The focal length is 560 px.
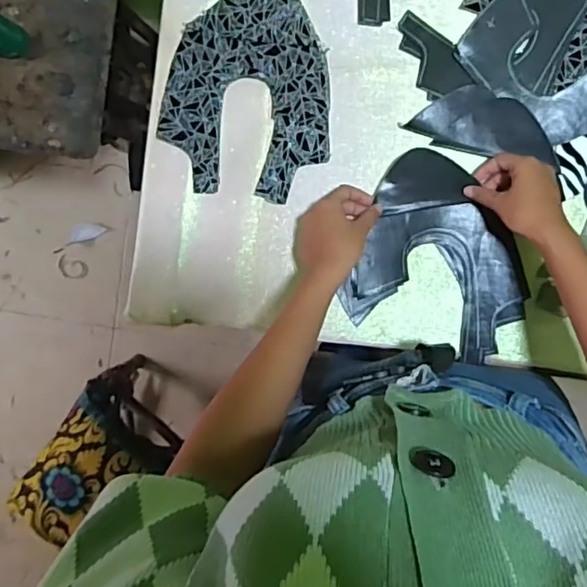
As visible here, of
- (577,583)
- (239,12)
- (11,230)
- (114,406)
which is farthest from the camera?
(11,230)

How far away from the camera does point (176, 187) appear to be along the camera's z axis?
0.675m

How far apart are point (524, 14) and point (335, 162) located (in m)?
0.263

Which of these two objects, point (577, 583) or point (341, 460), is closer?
point (577, 583)

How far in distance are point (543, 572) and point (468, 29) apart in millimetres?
548

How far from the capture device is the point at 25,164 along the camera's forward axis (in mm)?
1524

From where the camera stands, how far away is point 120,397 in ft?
4.350

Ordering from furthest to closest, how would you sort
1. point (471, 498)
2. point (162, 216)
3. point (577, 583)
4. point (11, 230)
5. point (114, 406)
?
1. point (11, 230)
2. point (114, 406)
3. point (162, 216)
4. point (471, 498)
5. point (577, 583)

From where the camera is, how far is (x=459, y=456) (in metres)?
0.309

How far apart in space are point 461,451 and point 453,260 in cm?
35.2

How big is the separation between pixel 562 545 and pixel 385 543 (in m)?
0.078

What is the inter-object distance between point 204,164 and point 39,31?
280 millimetres

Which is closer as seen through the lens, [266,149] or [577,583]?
[577,583]

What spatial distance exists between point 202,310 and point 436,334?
0.281 metres

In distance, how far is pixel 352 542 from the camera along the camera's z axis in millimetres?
261

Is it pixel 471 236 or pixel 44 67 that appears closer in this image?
pixel 471 236

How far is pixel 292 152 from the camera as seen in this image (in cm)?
64.7

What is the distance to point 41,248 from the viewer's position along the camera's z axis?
153.4 cm

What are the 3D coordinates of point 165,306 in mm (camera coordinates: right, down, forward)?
(-152, 14, 695)

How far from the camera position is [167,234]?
0.685 m

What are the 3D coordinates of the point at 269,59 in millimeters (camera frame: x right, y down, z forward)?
(-26, -265, 622)

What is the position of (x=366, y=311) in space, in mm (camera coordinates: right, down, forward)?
(86, 20, 653)

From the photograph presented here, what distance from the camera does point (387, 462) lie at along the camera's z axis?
0.303 m
